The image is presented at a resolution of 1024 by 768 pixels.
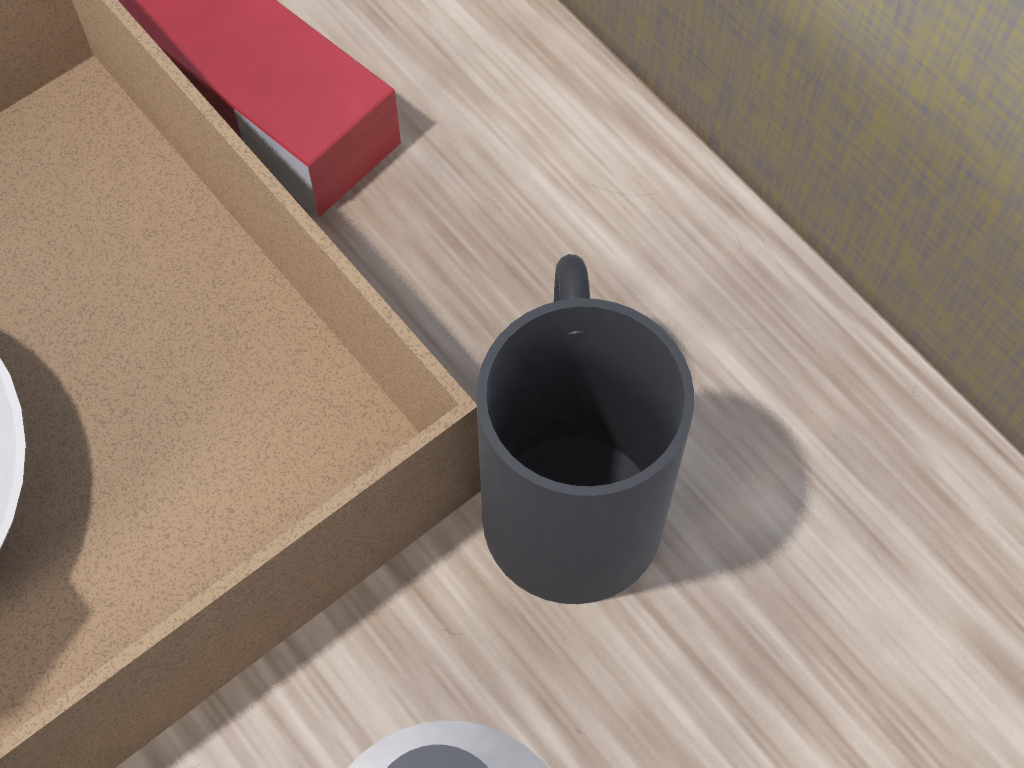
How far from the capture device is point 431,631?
551 mm

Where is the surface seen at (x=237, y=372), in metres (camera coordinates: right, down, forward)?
(-0.104, -0.004, 0.591)

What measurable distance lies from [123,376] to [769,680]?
0.27m

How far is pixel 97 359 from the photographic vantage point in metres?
0.59

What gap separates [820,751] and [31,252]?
354 mm

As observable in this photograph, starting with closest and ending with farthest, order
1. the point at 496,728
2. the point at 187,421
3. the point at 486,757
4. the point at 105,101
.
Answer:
the point at 486,757
the point at 496,728
the point at 187,421
the point at 105,101

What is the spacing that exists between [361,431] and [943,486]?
0.712 feet

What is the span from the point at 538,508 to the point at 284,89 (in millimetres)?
221

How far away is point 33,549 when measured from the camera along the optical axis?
56.1 centimetres

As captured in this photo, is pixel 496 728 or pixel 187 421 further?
pixel 187 421

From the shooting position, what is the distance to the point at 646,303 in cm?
60.7

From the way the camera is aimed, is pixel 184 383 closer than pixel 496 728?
No

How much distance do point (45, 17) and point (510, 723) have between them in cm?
33.3

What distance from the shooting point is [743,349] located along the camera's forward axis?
0.60 metres

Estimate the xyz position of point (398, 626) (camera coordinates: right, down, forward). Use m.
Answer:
(-0.040, 0.086, 0.552)

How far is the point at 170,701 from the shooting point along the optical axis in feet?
1.70

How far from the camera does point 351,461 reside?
576 millimetres

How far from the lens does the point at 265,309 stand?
60.3 centimetres

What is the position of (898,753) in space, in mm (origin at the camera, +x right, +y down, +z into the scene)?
(133, 127, 533)

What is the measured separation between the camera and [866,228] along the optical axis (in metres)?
0.89

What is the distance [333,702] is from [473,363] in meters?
0.14

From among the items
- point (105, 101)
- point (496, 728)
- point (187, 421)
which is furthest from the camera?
point (105, 101)
